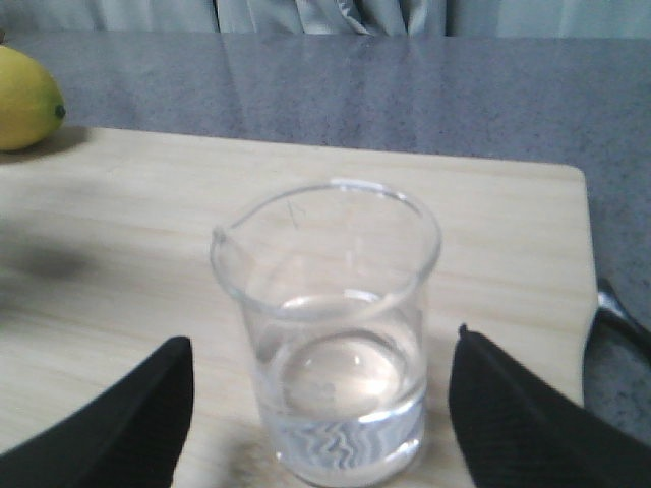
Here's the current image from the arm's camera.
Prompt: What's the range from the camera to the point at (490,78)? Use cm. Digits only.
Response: 41.6

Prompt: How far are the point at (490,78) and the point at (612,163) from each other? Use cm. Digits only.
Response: 16.3

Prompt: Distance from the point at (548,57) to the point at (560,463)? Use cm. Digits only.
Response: 45.6

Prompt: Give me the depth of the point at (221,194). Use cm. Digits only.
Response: 25.2

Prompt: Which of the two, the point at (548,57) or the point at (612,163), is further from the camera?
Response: point at (548,57)

